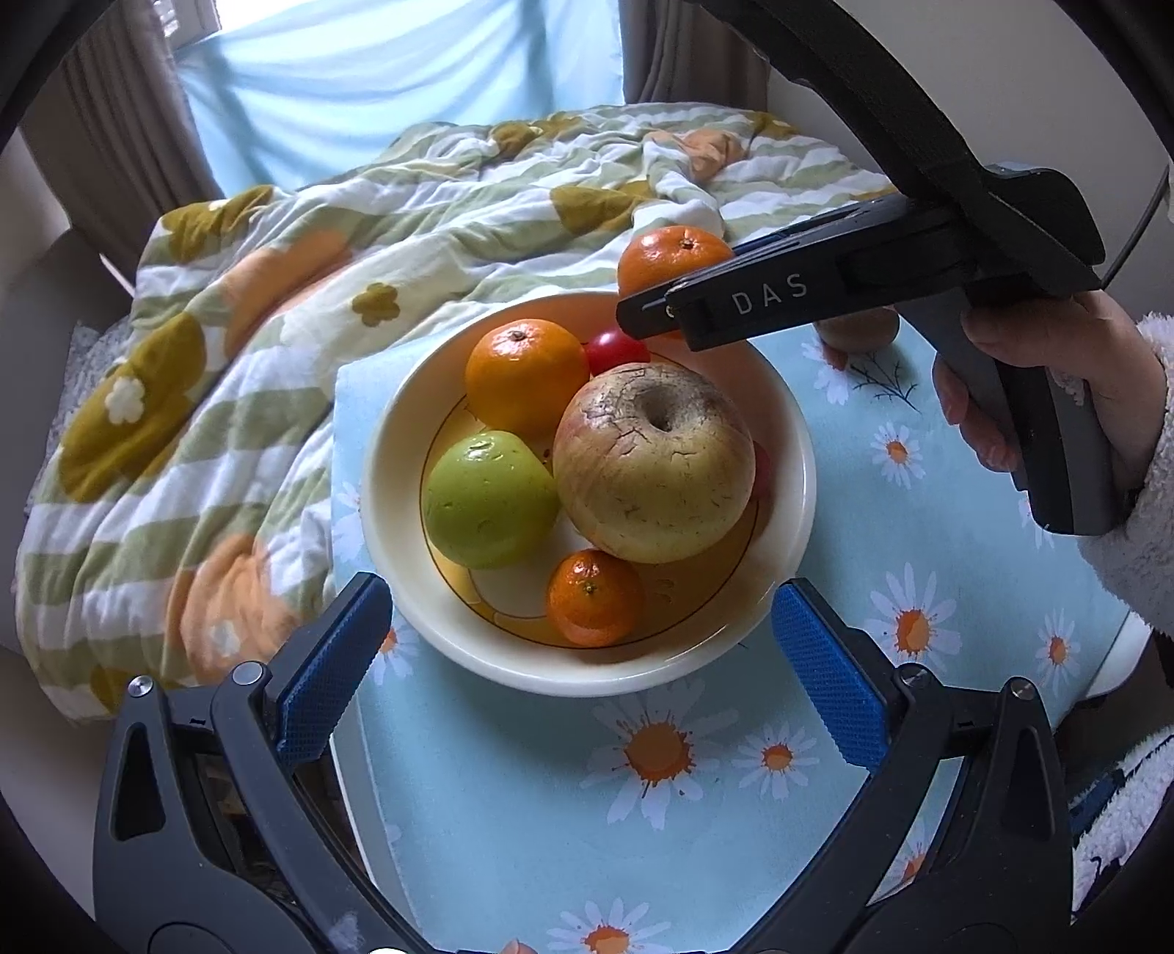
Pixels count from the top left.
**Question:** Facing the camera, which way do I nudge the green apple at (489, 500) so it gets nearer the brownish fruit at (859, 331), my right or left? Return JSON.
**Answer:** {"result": "left"}

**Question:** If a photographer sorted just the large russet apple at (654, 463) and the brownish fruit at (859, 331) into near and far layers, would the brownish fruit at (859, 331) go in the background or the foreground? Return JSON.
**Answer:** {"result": "the background"}

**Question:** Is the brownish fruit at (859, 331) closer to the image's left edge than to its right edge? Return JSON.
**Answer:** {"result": "no"}

